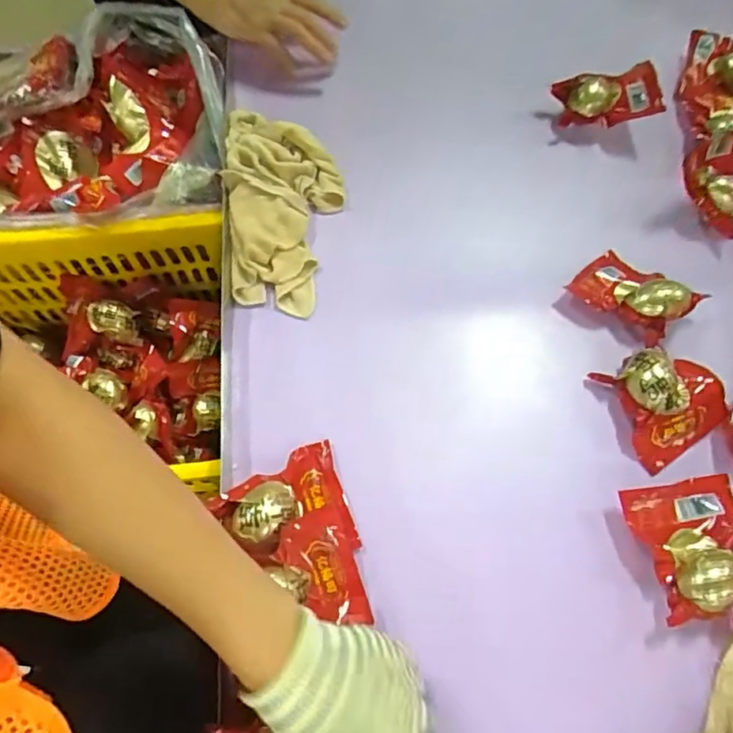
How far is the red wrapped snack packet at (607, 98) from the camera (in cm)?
64.7
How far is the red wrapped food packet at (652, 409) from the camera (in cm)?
51.0
